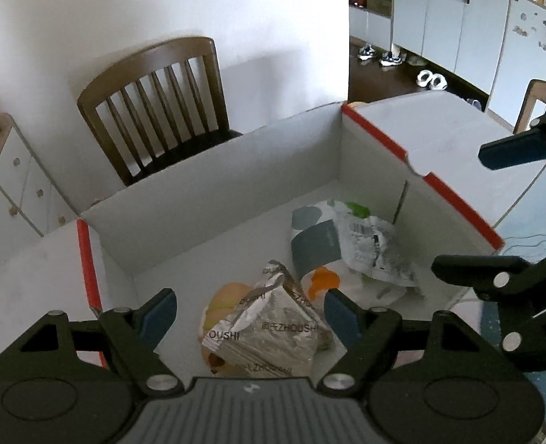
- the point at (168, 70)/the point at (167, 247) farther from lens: point at (168, 70)
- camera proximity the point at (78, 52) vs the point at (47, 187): point at (78, 52)
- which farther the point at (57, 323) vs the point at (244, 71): point at (244, 71)
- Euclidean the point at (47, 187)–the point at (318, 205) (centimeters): 95
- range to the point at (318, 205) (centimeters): 30
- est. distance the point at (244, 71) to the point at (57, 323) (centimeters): 109
